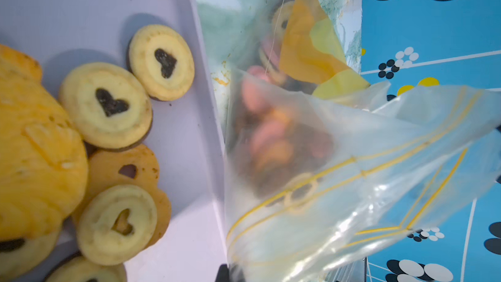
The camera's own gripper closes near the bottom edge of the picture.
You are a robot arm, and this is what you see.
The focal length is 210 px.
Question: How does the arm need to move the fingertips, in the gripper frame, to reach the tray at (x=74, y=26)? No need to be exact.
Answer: Left: 57mm, up: 95mm, forward: 27mm

